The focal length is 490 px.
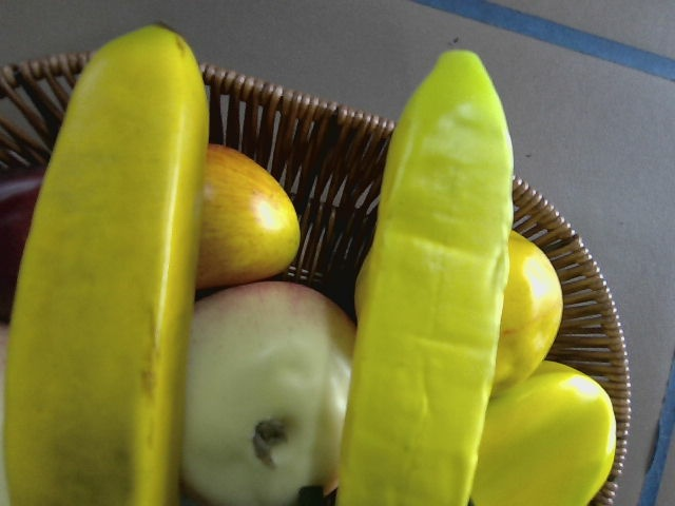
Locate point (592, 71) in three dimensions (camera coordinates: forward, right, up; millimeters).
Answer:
(239, 124, 89)

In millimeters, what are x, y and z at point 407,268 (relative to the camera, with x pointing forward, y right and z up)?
(119, 17, -4)

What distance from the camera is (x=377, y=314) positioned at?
11.7cm

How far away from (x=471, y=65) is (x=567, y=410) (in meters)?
0.124

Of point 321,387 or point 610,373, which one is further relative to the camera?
point 610,373

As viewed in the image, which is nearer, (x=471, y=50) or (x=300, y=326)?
(x=300, y=326)

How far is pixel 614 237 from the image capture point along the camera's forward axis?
246mm

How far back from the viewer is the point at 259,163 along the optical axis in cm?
19.9

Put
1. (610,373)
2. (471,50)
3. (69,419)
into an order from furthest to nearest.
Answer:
(471,50) → (610,373) → (69,419)

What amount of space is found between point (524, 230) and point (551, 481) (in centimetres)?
9.3

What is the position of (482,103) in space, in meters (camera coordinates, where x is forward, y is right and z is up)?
(0.124, 0.037, 0.038)

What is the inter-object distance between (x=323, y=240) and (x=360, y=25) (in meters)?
0.100

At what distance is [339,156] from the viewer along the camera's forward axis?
0.631 feet

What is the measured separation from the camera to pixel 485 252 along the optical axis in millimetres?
119

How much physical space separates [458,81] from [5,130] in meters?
0.157

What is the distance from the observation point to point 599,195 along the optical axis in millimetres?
244

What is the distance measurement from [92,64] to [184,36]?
0.090m

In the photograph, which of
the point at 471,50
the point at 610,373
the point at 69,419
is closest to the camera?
the point at 69,419

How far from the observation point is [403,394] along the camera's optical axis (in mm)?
114

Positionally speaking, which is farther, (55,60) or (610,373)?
(610,373)

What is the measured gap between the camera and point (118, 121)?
124mm

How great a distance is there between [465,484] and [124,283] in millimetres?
94

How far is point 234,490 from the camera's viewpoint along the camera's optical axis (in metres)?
0.147
